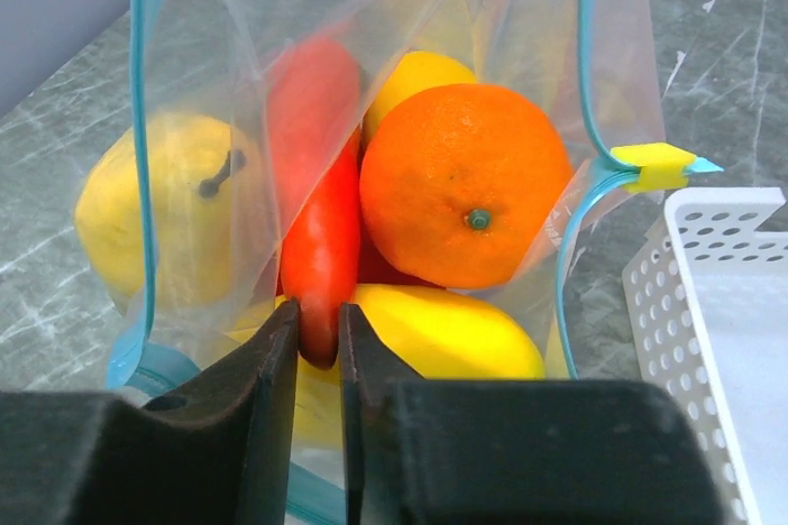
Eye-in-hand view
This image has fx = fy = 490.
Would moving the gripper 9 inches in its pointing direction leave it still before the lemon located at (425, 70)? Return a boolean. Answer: False
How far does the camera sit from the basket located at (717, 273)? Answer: Around 13.1 inches
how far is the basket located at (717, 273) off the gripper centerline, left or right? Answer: Right: 10.4 inches
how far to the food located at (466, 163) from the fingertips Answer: Around 2.5 inches
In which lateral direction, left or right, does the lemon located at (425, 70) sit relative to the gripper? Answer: Right
